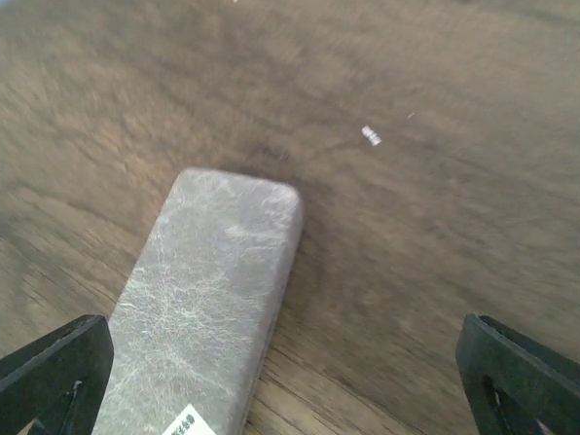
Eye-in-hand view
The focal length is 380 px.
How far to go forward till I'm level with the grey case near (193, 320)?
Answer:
50 millimeters
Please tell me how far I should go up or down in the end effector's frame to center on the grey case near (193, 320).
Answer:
Down: 41 millimeters
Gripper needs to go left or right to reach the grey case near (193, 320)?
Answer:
Left
